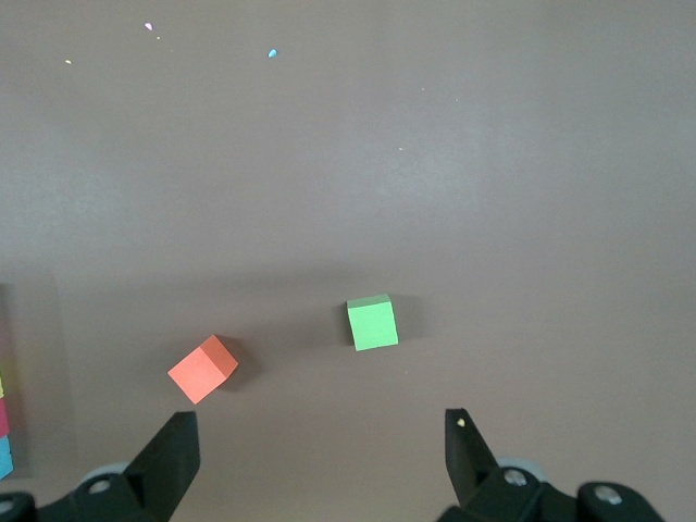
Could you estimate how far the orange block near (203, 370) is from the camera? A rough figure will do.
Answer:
I'd say 58 centimeters.
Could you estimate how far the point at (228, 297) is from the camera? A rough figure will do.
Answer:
I'd say 62 centimeters.
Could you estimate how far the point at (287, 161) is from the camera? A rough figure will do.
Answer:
I'd say 60 centimeters.
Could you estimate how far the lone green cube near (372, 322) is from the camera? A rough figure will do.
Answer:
I'd say 57 centimeters.
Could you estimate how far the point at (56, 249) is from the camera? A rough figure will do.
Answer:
I'd say 62 centimeters.
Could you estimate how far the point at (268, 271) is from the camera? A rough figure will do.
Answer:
I'd say 62 centimeters.
